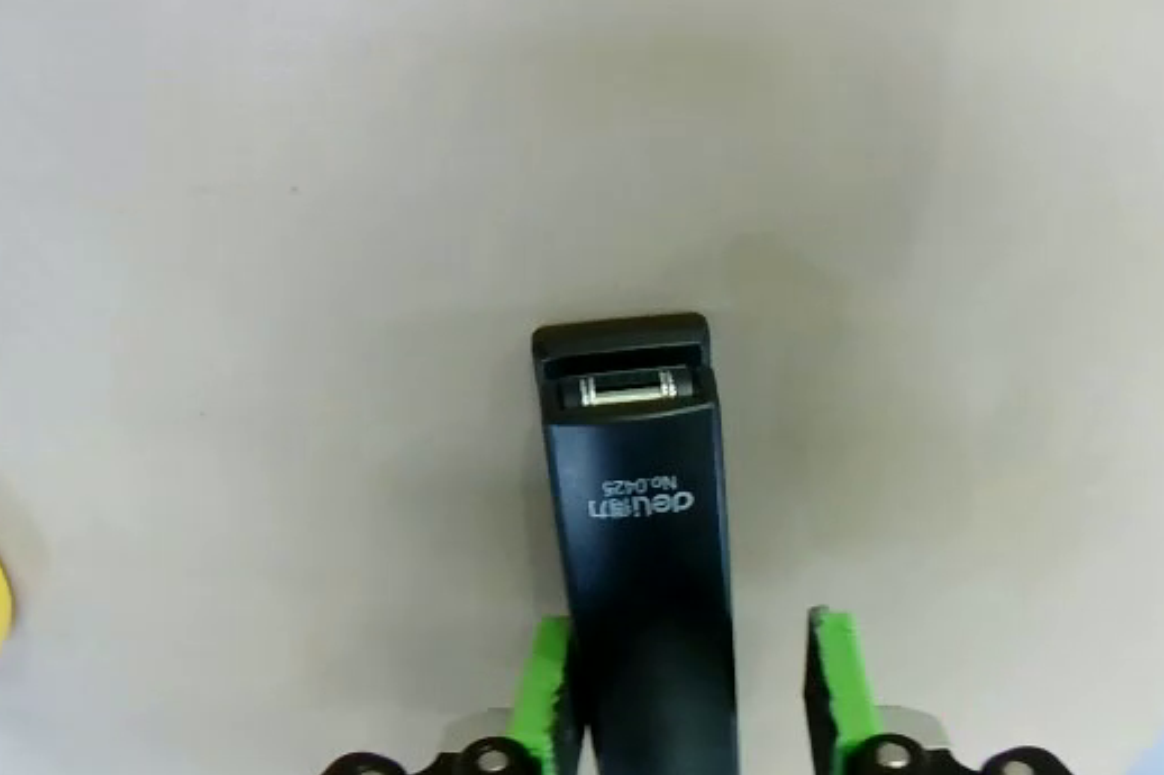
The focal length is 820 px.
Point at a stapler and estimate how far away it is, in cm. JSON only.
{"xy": [650, 612], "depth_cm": 13.2}
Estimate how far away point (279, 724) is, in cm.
19.8
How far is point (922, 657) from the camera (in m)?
0.213
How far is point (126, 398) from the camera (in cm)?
14.3
